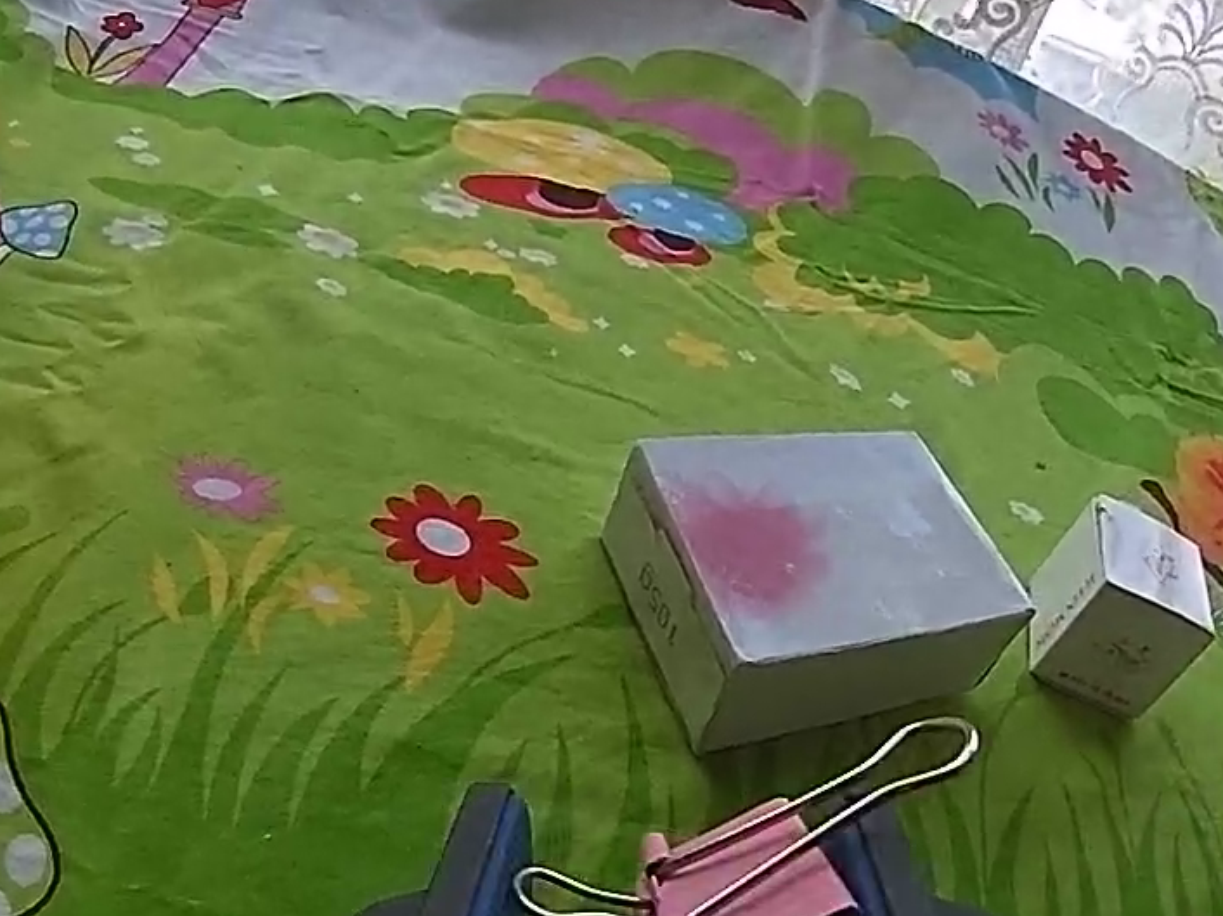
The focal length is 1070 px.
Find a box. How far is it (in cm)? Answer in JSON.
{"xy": [801, 575], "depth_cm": 23.8}
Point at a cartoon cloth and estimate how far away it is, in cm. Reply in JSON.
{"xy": [42, 631], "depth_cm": 19.8}
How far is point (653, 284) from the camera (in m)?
0.363
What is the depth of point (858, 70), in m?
0.488
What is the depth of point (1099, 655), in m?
0.281
